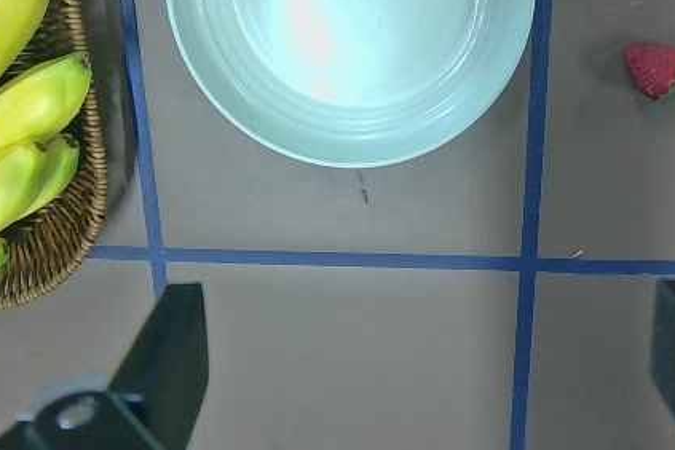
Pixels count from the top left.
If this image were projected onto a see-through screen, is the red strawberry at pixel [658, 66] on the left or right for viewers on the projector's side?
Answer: Right.
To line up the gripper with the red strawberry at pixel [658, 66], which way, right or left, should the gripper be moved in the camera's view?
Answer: Right.
